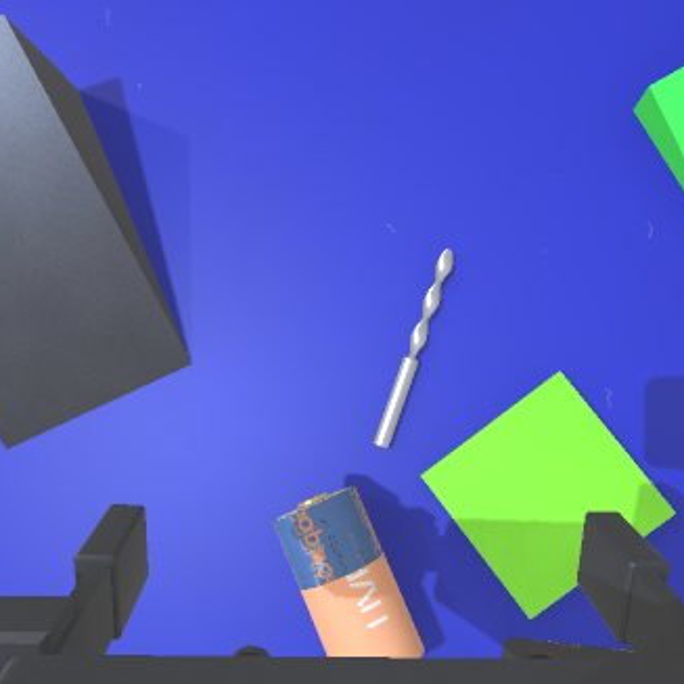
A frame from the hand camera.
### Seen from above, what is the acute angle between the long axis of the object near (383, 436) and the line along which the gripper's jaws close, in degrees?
71

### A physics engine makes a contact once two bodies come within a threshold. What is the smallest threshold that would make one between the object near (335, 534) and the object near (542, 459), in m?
0.020

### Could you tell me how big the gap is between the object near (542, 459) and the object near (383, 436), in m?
0.013

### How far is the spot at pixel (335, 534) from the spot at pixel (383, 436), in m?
0.036

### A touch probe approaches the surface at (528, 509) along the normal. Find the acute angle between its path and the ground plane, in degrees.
90

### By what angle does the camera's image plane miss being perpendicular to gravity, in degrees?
10

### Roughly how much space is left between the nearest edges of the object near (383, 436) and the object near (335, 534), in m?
0.014

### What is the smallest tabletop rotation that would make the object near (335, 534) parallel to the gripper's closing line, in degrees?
66

